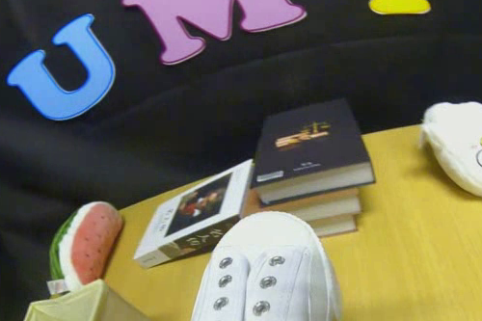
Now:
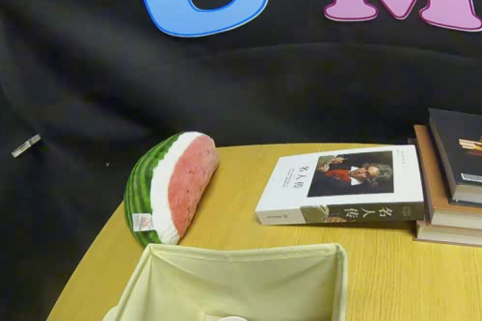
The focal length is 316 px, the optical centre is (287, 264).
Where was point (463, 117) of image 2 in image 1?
[298, 112]
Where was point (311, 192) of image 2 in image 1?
[168, 231]
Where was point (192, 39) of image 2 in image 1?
[73, 119]
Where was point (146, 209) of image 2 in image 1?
[59, 276]
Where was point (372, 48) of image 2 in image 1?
[216, 77]
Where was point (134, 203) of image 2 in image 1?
[52, 273]
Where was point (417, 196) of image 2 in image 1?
[236, 209]
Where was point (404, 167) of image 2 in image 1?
[235, 184]
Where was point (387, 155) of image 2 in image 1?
[227, 177]
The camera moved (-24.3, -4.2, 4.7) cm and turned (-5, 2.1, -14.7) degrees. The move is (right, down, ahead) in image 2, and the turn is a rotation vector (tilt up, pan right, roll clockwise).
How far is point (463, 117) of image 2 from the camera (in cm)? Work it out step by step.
Match in image 1: (298, 112)
Lens distortion: too large to triangulate
Estimated depth ≈ 47.9 cm
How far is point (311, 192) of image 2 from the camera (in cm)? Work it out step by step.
Match in image 1: (168, 231)
Lens distortion: too large to triangulate
Estimated depth ≈ 48.1 cm
